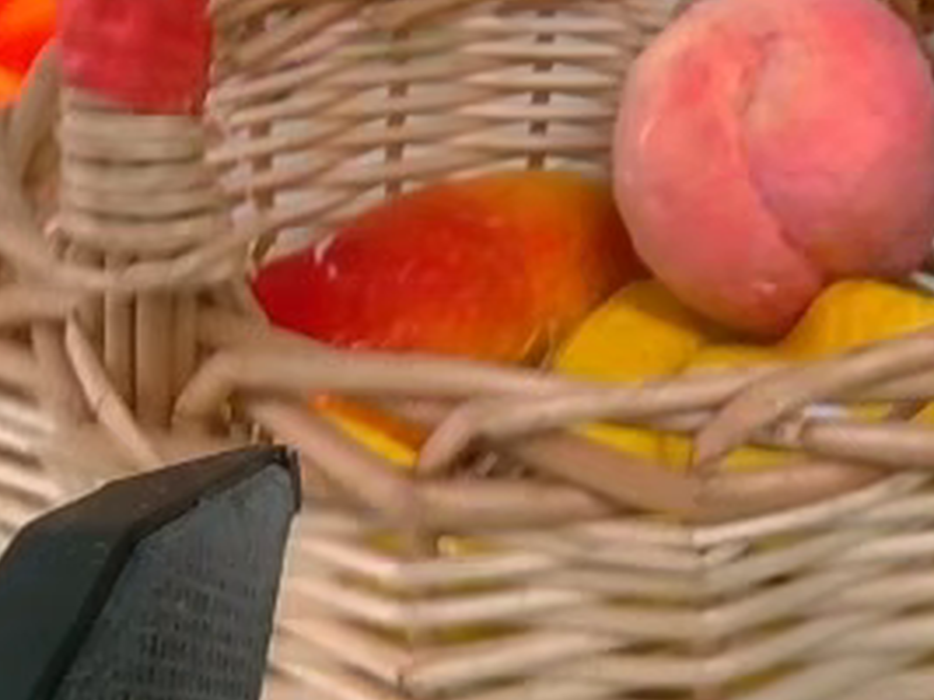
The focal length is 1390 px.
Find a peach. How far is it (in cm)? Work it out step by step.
Location: (781, 134)
Edges: (623, 222), (930, 77)
Span in the image = sqrt((930 - 623)^2 + (222 - 77)^2) = 340 px
Physical span ≈ 6.2 cm
Distance from the camera = focal length * physical span / span in the image = 1390 * 6.2 / 340 = 25.3 cm
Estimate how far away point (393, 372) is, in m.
0.138
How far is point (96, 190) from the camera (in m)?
0.139
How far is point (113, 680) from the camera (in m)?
0.071
